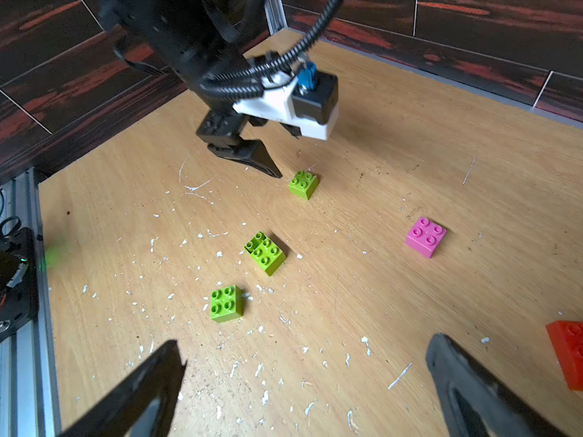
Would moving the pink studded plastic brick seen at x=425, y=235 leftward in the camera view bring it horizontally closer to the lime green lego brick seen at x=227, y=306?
yes
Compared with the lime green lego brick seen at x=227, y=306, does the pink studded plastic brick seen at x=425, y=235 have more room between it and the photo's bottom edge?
yes
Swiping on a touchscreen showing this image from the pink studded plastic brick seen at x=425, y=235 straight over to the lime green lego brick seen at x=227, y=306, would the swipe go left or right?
left
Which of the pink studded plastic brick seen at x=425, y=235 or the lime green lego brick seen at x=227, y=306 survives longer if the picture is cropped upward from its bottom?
the pink studded plastic brick
